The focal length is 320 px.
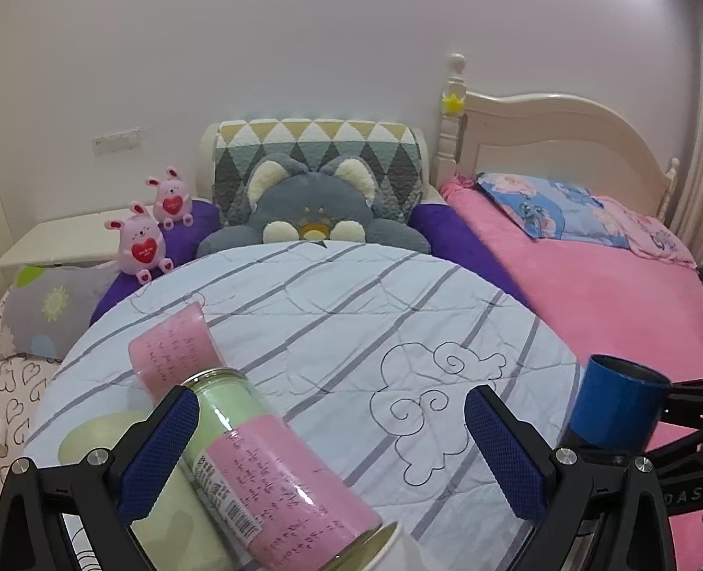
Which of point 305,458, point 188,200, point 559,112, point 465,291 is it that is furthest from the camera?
point 559,112

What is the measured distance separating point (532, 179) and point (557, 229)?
0.32 m

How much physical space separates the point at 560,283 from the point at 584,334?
0.18 meters

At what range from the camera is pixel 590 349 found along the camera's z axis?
51.4cm

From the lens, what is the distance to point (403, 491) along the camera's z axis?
0.599ft

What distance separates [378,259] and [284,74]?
0.89 meters

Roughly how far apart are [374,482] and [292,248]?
0.31m

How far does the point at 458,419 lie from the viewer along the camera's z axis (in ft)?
0.76

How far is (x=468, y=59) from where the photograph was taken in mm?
906

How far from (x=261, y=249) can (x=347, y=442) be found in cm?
28.5

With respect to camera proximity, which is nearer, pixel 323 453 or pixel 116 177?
pixel 323 453

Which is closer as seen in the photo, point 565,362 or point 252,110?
point 565,362

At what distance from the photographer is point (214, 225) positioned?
86.8cm

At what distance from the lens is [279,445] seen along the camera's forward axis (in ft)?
0.49

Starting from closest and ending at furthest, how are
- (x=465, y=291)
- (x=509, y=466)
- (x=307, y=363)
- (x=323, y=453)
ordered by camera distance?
1. (x=509, y=466)
2. (x=323, y=453)
3. (x=307, y=363)
4. (x=465, y=291)

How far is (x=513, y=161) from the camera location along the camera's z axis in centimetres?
111.9

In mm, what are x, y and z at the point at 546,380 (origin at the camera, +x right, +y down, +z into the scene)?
(192, 90, 263)

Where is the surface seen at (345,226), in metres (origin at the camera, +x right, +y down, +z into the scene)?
(-0.014, -0.156, 0.843)

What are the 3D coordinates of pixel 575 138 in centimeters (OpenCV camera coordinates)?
(100.0, -65.3, 105.8)

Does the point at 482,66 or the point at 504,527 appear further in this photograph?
the point at 482,66

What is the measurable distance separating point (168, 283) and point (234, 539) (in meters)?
0.29

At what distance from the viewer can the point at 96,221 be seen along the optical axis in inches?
40.39

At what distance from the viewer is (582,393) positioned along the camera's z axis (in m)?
0.14
